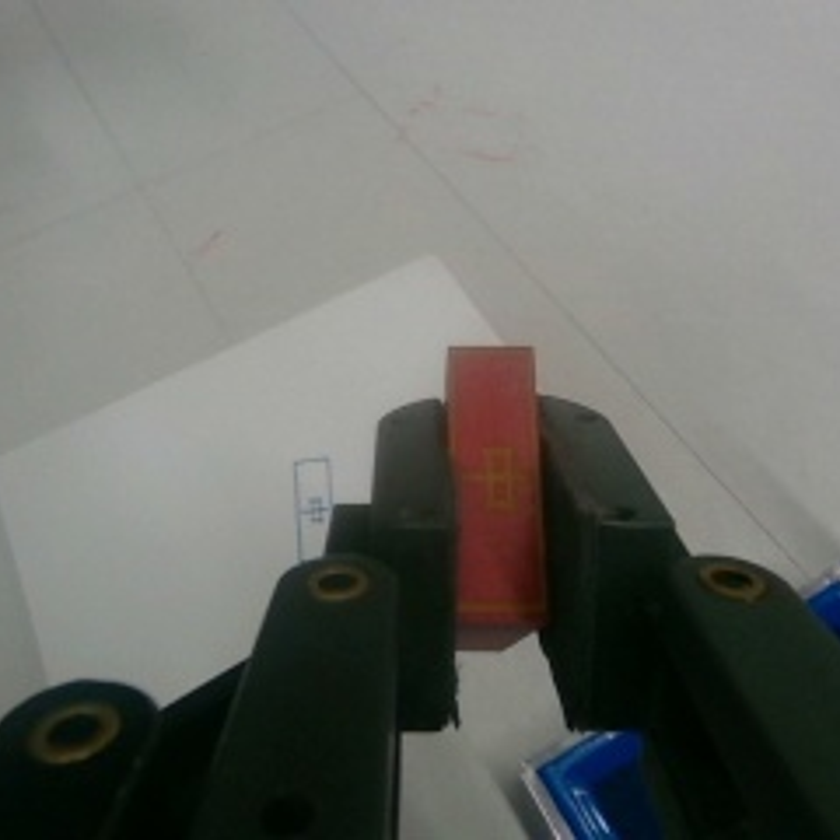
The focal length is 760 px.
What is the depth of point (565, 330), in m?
0.229
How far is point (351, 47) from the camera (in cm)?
30.7
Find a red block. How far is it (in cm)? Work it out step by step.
Pixel: (488, 372)
Edge pixels: (490, 346), (502, 650)
Size in the image = sqrt((502 - 490)^2 + (650 - 346)^2) = 304 px
True size ≈ 3.9 cm
Distance from the camera = focal length * true size / size in the image = 760 * 3.9 / 304 = 9.8 cm
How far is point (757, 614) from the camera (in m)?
0.066
